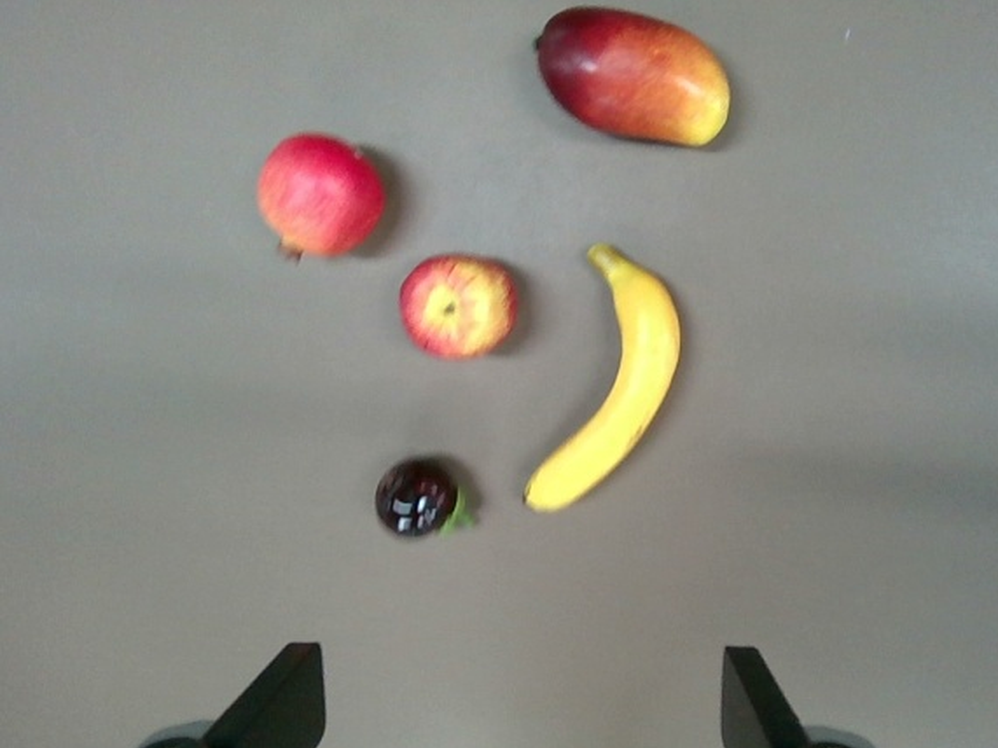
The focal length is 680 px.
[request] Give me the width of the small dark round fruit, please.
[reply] About 6.1cm.
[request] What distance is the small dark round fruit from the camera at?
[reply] About 48.4cm.
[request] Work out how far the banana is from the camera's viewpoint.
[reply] About 45.3cm.
